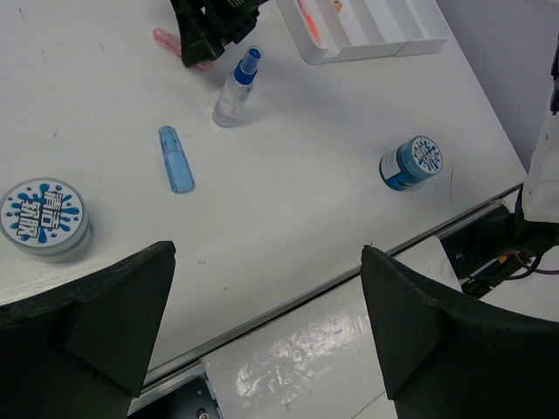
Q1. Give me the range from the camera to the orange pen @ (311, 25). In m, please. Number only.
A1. 0.57

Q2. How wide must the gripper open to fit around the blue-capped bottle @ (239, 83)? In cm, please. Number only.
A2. 3

